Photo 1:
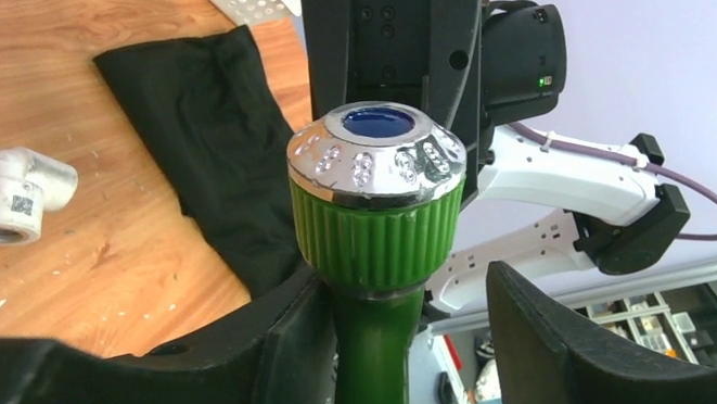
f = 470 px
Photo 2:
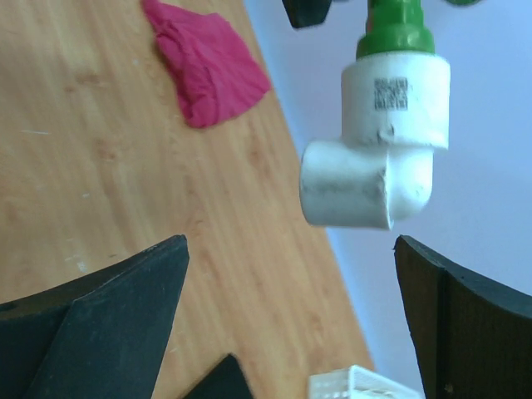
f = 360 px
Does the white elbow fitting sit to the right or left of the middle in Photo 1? Left.
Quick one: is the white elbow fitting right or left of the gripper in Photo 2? Right.
